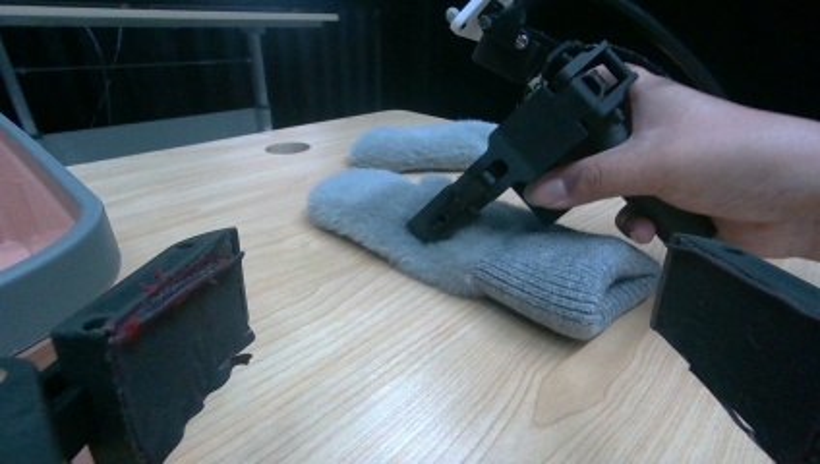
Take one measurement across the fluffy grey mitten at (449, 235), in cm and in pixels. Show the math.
Real span ≈ 21.1 cm
Edge pixels: (316, 188), (637, 303)
Span in the image = √((637 - 316)² + (303 - 188)²) = 341 px
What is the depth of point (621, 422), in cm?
15.7
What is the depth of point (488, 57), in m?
0.222
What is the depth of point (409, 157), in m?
0.394
